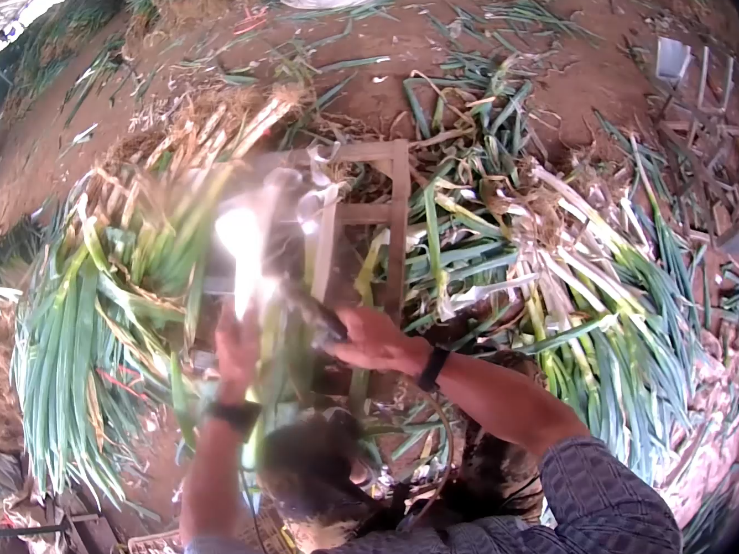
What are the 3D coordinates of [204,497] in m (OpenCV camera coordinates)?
(-0.188, 0.292, 0.330)

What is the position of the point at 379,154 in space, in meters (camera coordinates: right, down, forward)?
(0.029, -0.257, 0.691)

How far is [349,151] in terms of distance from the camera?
71.1cm

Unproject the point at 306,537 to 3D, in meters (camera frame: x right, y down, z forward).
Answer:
(-0.065, 0.395, 0.395)

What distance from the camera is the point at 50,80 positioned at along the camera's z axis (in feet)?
5.93

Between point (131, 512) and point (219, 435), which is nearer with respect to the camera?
point (219, 435)

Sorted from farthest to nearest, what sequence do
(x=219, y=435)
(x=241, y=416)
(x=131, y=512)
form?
(x=131, y=512) > (x=241, y=416) > (x=219, y=435)

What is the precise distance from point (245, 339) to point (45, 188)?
2.17m

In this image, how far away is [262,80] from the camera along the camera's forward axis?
128.2cm

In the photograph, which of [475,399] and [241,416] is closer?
[475,399]

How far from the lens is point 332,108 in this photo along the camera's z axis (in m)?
1.15

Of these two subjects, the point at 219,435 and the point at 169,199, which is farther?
the point at 169,199

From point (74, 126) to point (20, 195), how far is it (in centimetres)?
68.3

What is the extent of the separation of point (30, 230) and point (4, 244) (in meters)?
0.21

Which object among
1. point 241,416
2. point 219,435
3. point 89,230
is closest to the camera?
point 219,435

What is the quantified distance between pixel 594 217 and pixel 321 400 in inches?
34.64

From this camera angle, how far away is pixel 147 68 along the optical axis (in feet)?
4.94

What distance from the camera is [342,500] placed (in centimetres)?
42.8

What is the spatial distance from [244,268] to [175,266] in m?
0.32

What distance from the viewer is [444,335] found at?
877 mm

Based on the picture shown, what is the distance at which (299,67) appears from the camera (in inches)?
49.02

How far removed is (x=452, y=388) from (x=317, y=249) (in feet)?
1.24

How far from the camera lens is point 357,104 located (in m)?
1.14
